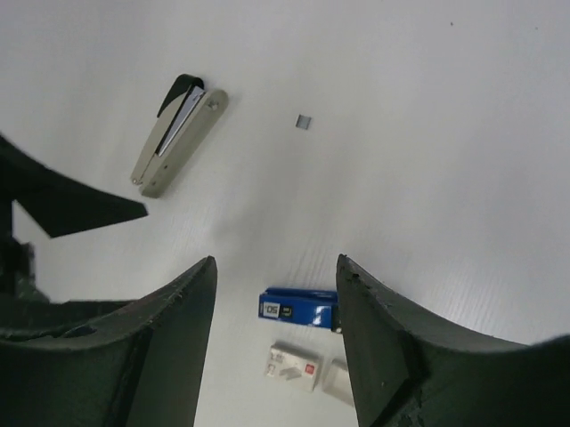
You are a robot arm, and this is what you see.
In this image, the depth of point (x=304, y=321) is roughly 32.8 cm.
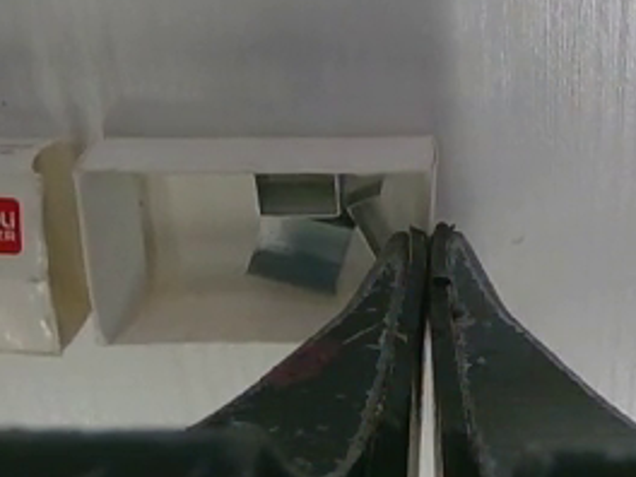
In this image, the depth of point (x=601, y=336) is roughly 16.1 cm.
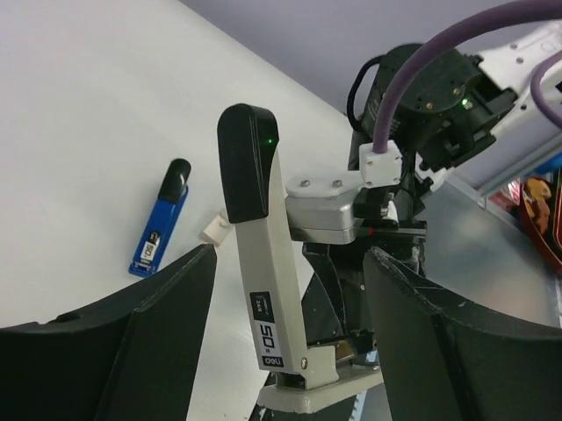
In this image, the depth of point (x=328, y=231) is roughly 18.8 cm.
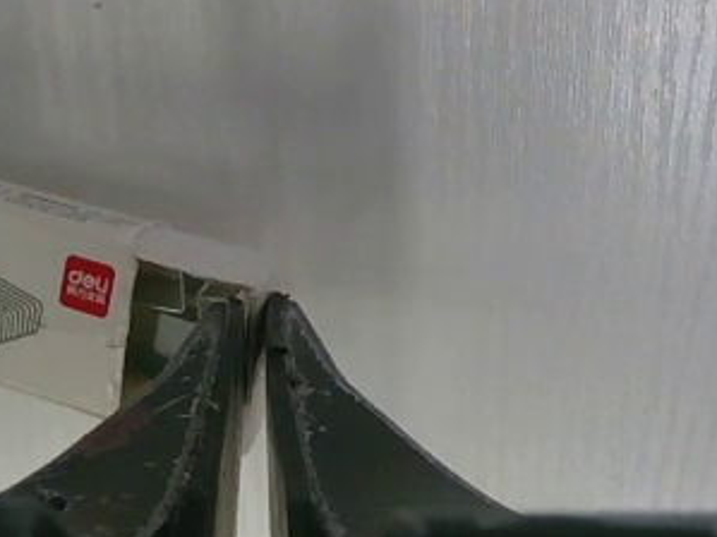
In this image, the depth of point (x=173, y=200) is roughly 16.1 cm.
